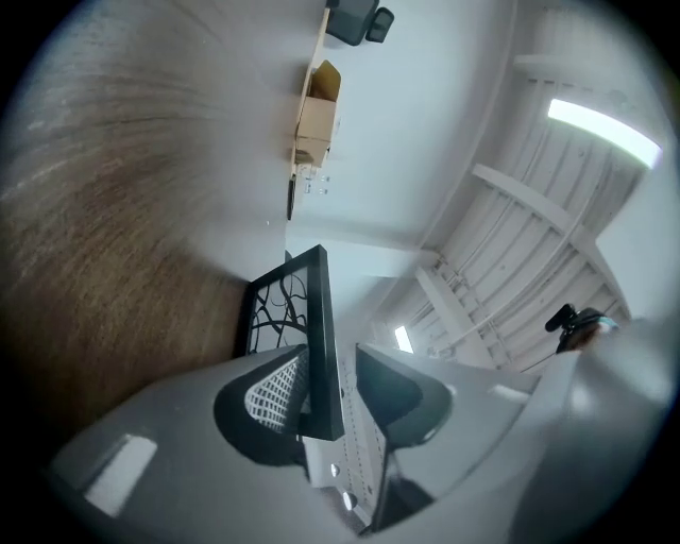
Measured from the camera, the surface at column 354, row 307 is 297 cm away.
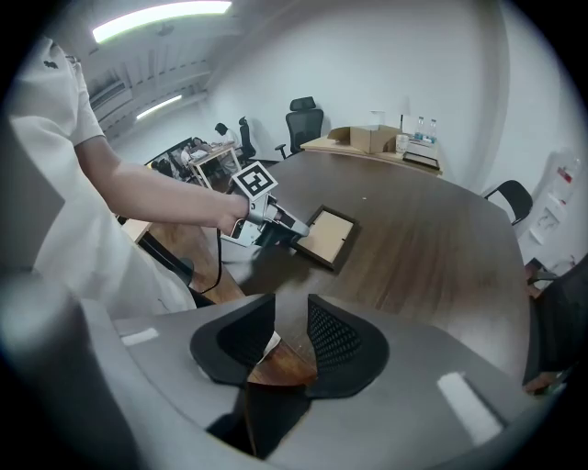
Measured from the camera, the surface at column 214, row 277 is 99 cm away.
